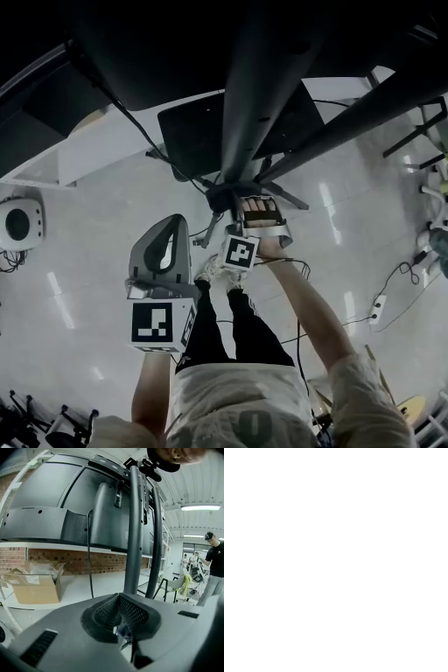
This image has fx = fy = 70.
> Which of the two, the point at (102, 586) or the TV stand post located at (132, 535), is further from the camera?
the point at (102, 586)
> What depth does the camera see the point at (90, 524) at?
around 0.209 m
> distance camera the point at (102, 570)
around 1.242 m
> Let me know the depth of the point at (158, 510).
around 0.277 m
> Which has more distance from the camera: the point at (76, 538) or the point at (164, 566)?
the point at (164, 566)
> What depth does the camera see the point at (166, 516) at?
around 1.902 m
> Taking depth into account, what's the distance between the TV stand post located at (132, 535) and the point at (164, 566)?
around 2.232 m
